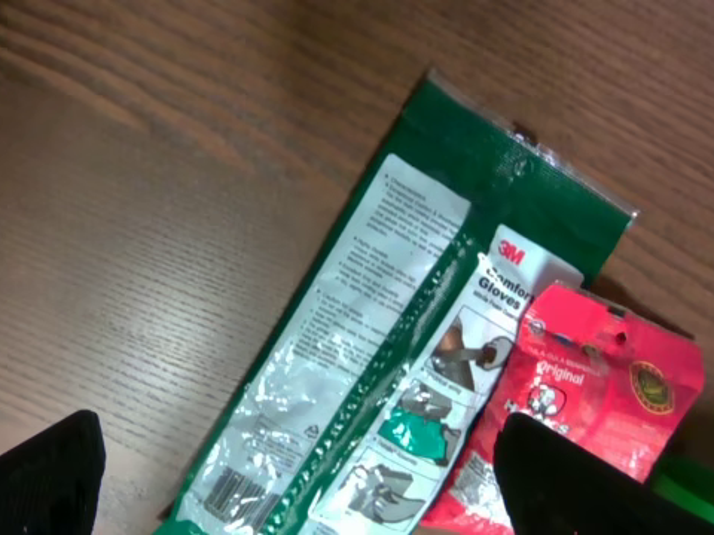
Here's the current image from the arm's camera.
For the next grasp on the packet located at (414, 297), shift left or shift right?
right
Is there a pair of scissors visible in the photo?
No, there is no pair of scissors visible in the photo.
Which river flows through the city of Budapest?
The Danube
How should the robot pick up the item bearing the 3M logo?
Pinch it gently by one edge
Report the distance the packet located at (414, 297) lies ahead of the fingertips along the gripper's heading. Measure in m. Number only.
0.152
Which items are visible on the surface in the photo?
A green glove packet, a red packet and a partly visible green object
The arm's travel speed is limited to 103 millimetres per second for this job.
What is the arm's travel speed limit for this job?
The travel speed limit is 103 millimetres per second.
